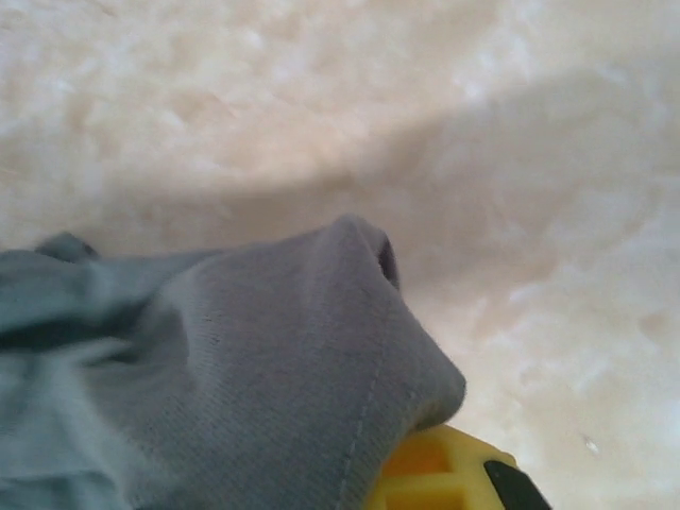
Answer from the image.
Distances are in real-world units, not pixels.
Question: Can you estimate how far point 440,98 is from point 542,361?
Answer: From point 542,361 to point 440,98 it is 15.0 cm.

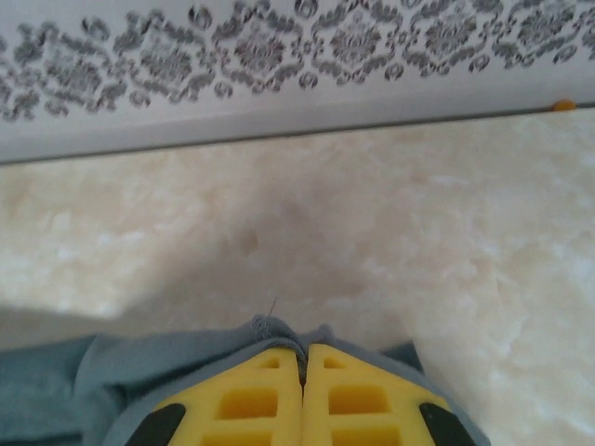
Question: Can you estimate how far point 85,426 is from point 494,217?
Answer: From point 494,217 to point 85,426 it is 29.2 cm.

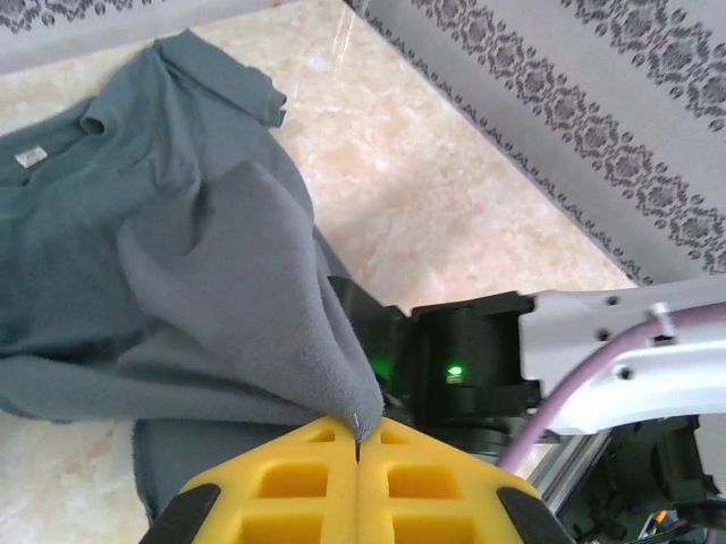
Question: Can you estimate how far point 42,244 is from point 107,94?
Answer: From point 107,94 to point 42,244 it is 19.2 cm.

